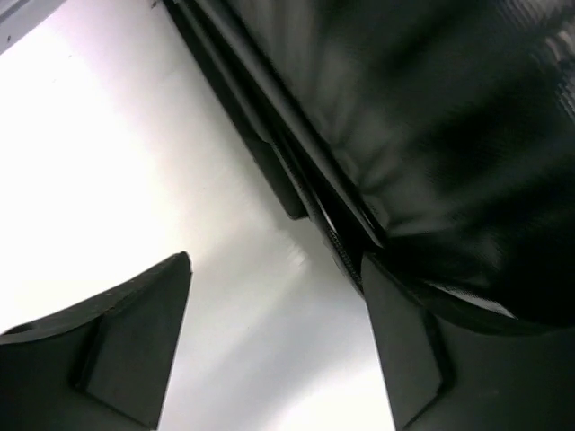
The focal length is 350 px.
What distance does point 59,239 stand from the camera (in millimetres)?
265

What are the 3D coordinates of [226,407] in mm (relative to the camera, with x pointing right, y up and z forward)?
(-47, -140, 257)

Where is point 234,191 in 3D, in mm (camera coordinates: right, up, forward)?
(-44, 19, 276)

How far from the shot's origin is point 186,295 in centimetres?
14.8

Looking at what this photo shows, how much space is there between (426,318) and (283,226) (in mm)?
197

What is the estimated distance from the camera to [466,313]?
78 mm

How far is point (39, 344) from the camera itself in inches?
2.42

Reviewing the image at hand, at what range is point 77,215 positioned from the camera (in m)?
0.268

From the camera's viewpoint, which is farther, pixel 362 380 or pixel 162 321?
pixel 362 380

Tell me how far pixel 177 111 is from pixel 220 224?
3.86 inches

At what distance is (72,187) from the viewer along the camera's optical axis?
27.0cm

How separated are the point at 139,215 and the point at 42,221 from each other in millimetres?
74

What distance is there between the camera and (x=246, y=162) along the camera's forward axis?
0.279 m

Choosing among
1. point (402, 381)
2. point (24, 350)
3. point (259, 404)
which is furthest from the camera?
point (259, 404)

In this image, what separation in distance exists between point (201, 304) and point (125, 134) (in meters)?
0.147

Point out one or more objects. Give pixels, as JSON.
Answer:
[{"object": "luggage", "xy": [431, 118]}]

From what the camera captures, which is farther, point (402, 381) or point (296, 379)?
point (296, 379)

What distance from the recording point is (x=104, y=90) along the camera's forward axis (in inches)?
11.04
